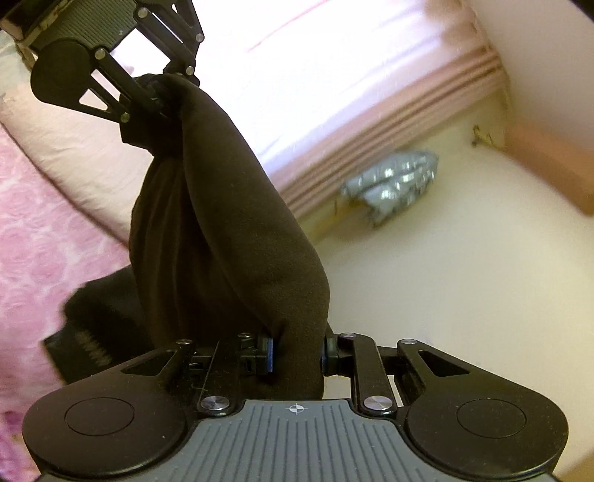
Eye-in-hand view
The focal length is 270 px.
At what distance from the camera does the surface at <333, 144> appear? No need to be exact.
I'd estimate 8 ft.
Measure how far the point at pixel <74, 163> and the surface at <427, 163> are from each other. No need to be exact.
Estimated: 8 ft.
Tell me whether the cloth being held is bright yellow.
No, it's dark brown.
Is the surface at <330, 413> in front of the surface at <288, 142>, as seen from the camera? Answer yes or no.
Yes.
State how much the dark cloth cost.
The photo can't tell me that.
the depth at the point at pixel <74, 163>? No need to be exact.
Depth: 2 ft.
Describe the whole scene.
A gripper with black fingers holds a dark brown cloth that stretches up to a second, similar gripper at the upper left. Below the cloth is a pink floral-patterned surface with a black item on it. In the background are a pale wall, a bright area with a folded shade or curtain, and a shiny silver object.
